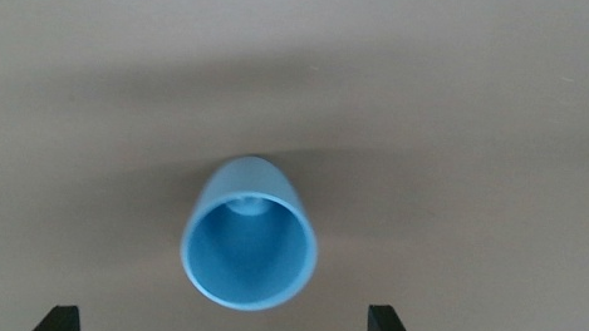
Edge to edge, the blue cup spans 8.1 cm.
